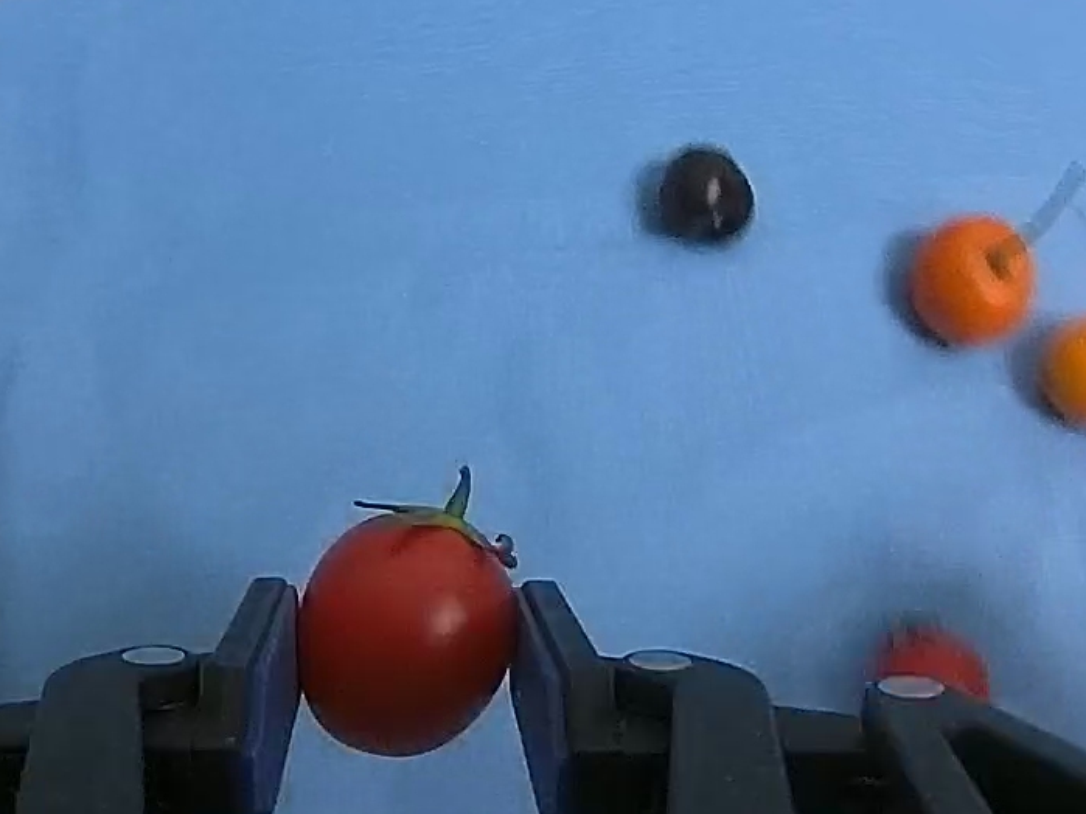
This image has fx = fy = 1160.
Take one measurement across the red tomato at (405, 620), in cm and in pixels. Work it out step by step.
True span ≈ 2.9 cm
Edge pixels: (354, 526), (465, 729)
Span in the image = sqrt((465 - 354)^2 + (729 - 526)^2) = 231 px
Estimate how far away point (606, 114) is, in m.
0.333
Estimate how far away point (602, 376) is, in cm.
29.0
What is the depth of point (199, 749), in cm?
9.5
